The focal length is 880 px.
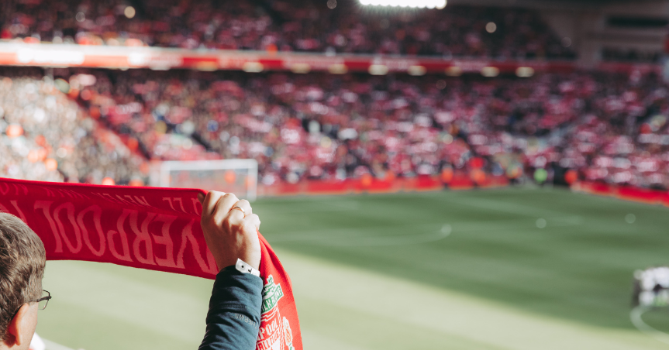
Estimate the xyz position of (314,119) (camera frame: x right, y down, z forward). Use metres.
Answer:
(-1.14, -3.12, 49.37)

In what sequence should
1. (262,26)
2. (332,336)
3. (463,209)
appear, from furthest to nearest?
(262,26), (463,209), (332,336)

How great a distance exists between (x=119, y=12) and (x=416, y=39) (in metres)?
19.3

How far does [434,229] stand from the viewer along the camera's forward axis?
34161mm

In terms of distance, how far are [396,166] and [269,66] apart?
30.0 ft

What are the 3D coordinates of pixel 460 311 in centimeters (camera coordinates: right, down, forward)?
(323, 350, 2249)

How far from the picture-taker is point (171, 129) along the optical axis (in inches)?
1732

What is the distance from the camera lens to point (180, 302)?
2230 centimetres

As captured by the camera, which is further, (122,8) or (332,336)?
(122,8)

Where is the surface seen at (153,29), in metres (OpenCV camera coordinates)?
(-9.57, -7.70, 46.30)

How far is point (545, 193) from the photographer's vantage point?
45882 millimetres

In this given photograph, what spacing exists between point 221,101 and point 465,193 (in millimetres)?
13886

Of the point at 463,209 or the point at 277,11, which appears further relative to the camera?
the point at 277,11

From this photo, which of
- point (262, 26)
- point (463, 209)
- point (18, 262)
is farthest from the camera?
point (262, 26)

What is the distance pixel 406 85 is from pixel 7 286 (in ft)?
177

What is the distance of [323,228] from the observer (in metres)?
33.5

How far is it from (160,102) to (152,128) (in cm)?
264

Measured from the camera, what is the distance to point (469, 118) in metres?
53.9

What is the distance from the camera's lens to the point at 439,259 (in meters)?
28.9

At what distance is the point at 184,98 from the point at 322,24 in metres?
11.5

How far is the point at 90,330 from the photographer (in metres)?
19.6

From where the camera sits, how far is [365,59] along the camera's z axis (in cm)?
5215
